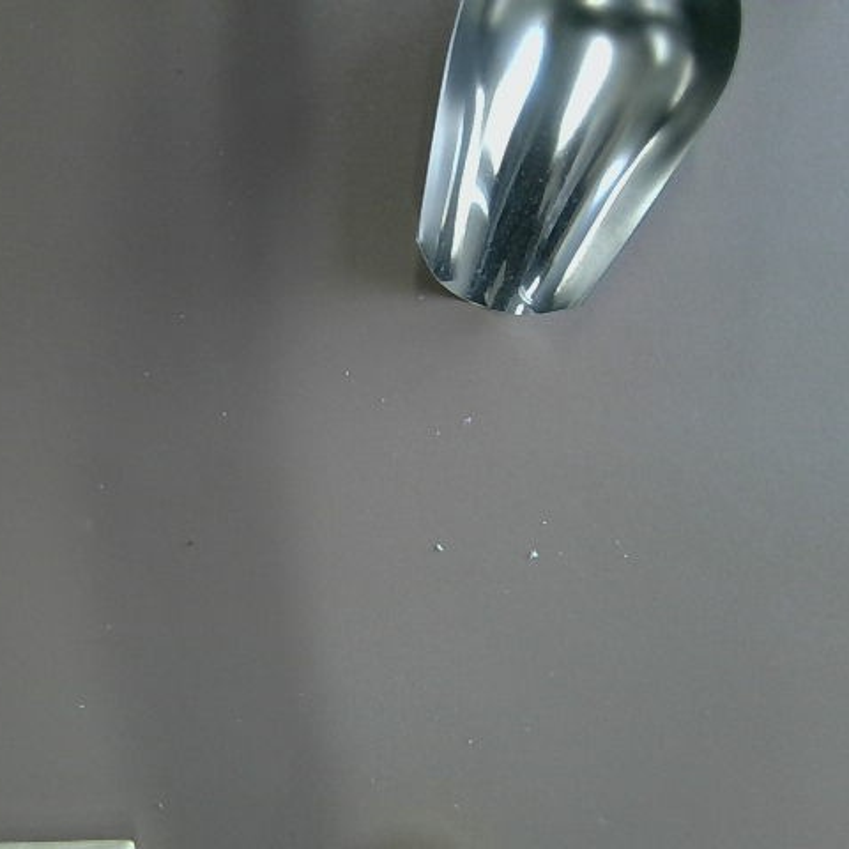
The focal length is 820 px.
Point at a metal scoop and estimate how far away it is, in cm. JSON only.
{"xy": [575, 101], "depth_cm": 30.0}
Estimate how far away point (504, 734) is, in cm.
35.6
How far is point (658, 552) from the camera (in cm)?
34.3
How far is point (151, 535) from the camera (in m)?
0.352
